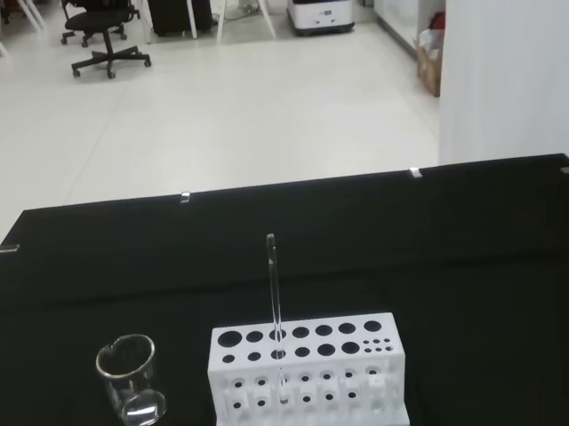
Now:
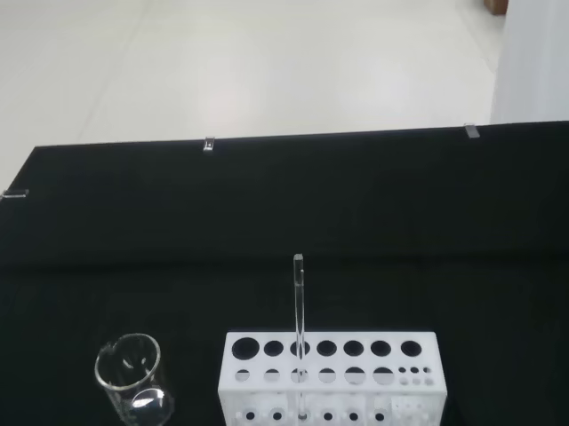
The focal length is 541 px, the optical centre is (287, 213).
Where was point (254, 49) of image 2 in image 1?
[220, 135]
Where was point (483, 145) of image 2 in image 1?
[425, 182]
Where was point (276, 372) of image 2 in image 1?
[258, 354]
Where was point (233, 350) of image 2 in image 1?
[219, 341]
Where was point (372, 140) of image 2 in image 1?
[331, 184]
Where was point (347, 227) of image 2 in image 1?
[313, 252]
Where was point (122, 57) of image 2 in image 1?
[94, 149]
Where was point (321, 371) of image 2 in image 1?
[297, 349]
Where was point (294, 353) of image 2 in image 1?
[273, 338]
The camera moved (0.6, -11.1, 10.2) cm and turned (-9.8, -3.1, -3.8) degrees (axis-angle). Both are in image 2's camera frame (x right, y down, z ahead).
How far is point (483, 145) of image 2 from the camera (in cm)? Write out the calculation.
In image 1: (425, 182)
Lens distortion: small
With the camera's turn undone = (425, 182) rotated by (9.8, 3.1, 3.8) degrees = (465, 97)
Parallax in y = 97 - 145 = -48 px
Pixels from centre = 97 - 213 = -116 px
Depth = (focal length * move down - pixels from centre * move ahead) / parallax = (541 * (-11.1) - (-116) * 10.2) / (-48) = (-6005.1 - (-1183.2)) / (-48) = -4821.9 / (-48) = 100.5 cm
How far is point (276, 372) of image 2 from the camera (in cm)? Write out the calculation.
In image 1: (258, 354)
Lens distortion: small
With the camera's turn undone = (258, 354) rotated by (9.8, 3.1, 3.8) degrees = (282, 257)
Parallax in y = 257 - 372 = -115 px
Pixels from centre = 257 - 213 = 44 px
Depth = (focal length * move down - pixels from centre * move ahead) / parallax = (541 * (-11.1) - 44 * 10.2) / (-115) = (-6005.1 - 448.8) / (-115) = -6453.9 / (-115) = 56.1 cm
